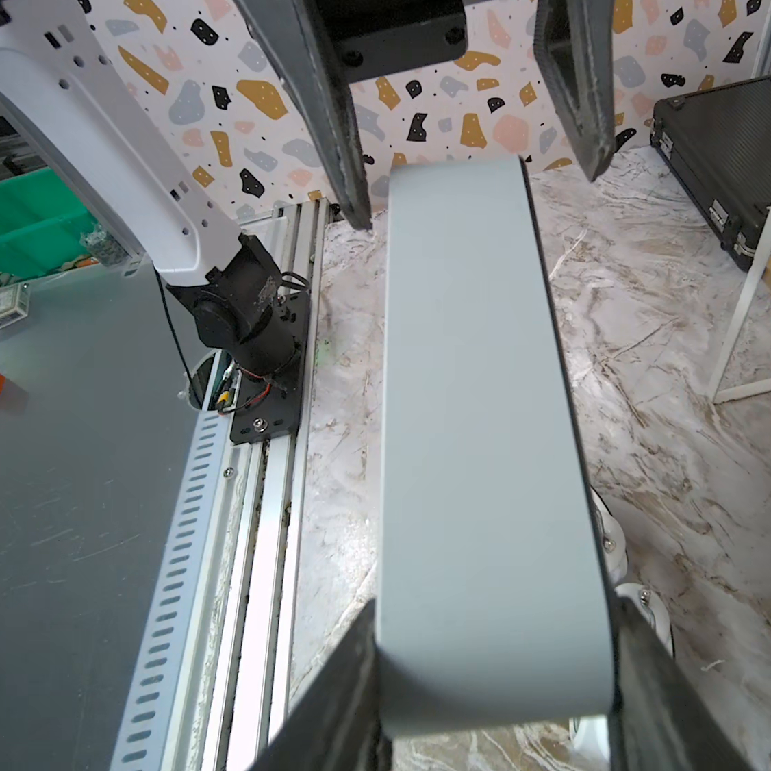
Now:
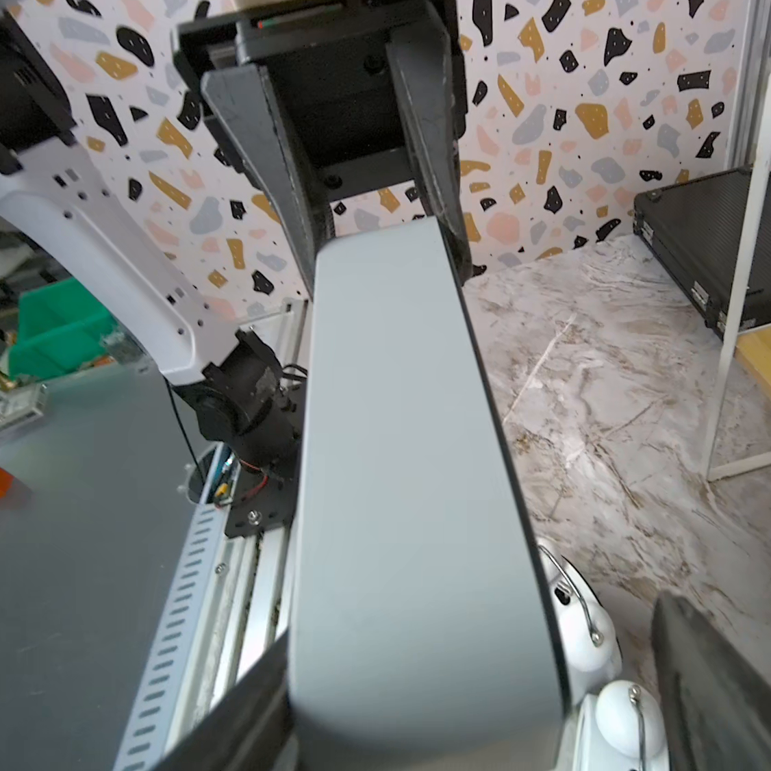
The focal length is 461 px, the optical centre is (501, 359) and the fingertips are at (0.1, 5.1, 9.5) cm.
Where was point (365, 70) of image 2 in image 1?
out of view
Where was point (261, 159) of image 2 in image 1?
[273, 27]
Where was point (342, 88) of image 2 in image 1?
out of view
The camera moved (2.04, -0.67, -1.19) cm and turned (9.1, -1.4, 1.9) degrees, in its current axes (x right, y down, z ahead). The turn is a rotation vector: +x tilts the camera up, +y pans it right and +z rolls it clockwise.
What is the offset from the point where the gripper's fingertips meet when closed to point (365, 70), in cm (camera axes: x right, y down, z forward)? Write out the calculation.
In image 1: out of view, so can't triangulate
Depth by eye ≈ 16.8 cm
Right of the camera ≈ -5.0 cm
Down from the camera ≈ -9.9 cm
Offset = (right, down, depth) - fingertips = (-5.0, -9.9, 16.8) - (0.1, 5.1, 9.5) = (-5.1, -15.0, 7.3) cm
If I closed now, would that point be between the fingertips? no
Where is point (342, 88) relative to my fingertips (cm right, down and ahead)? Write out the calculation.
In image 1: out of view, so can't triangulate
Depth by eye ≈ 17.0 cm
Right of the camera ≈ -5.9 cm
Down from the camera ≈ -9.3 cm
Offset = (right, down, depth) - fingertips = (-5.9, -9.3, 17.0) - (0.1, 5.1, 9.5) = (-6.0, -14.4, 7.5) cm
If I closed now, would that point be between the fingertips? no
